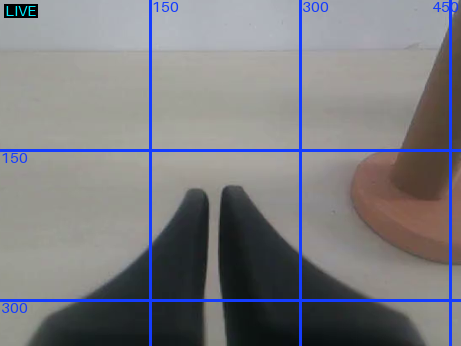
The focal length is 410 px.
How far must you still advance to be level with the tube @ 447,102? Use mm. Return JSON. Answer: {"estimate_mm": 195}
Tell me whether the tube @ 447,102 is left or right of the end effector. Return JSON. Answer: {"estimate": "right"}
